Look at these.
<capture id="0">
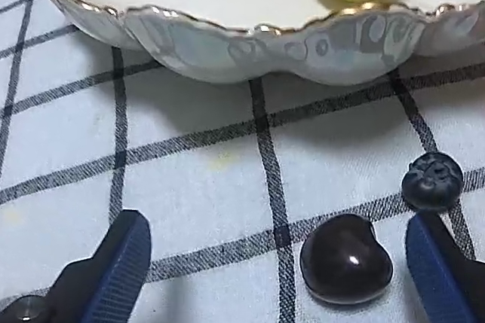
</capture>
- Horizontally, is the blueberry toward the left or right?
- Right
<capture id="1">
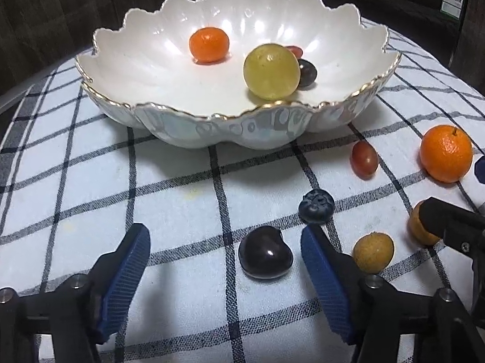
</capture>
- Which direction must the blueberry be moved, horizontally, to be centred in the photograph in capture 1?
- Left
